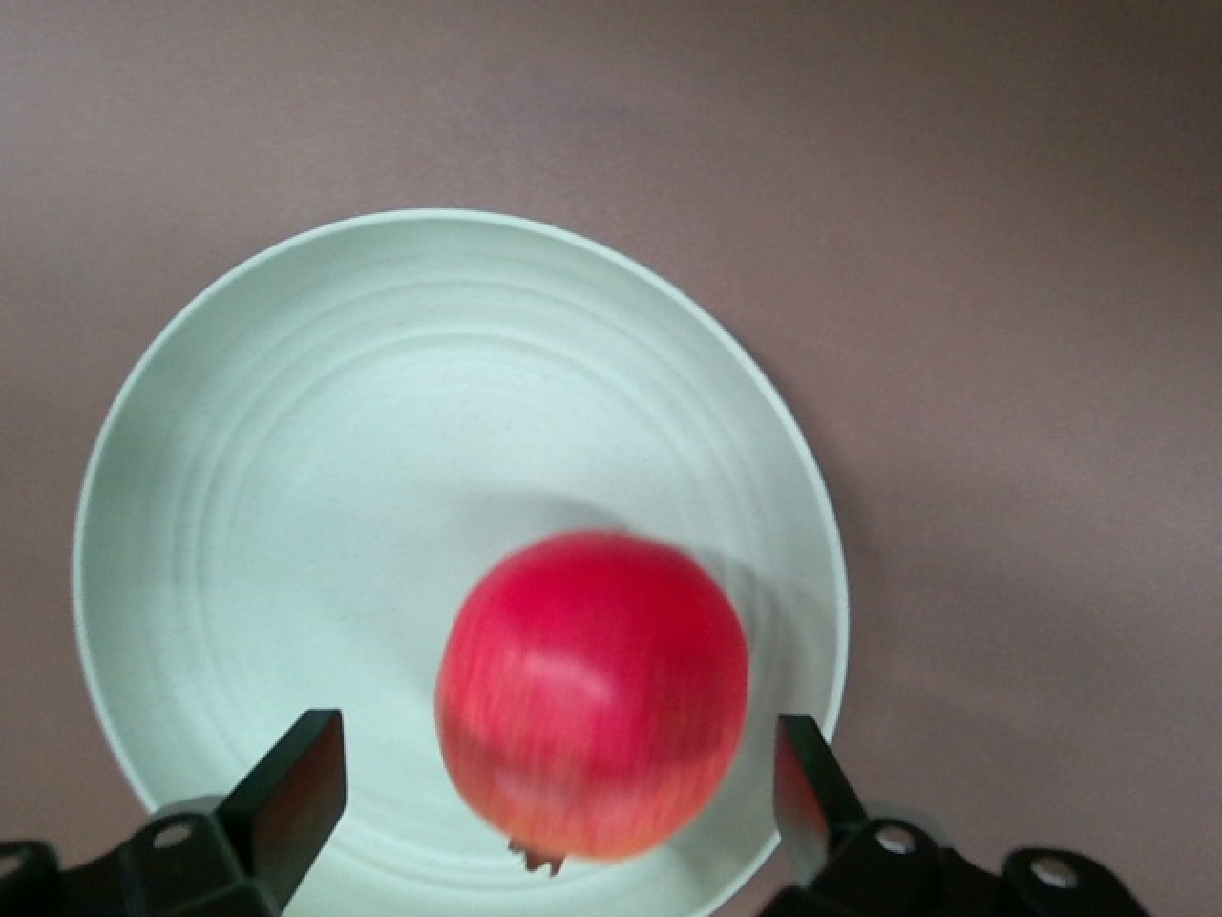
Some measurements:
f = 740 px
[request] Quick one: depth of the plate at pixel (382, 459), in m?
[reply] About 0.232 meters.
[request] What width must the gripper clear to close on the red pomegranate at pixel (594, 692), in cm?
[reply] About 7.5 centimeters.
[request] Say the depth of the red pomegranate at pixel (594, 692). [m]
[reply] About 0.158 meters.
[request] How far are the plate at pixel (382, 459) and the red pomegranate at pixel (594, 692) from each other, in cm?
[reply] About 11.2 centimeters.
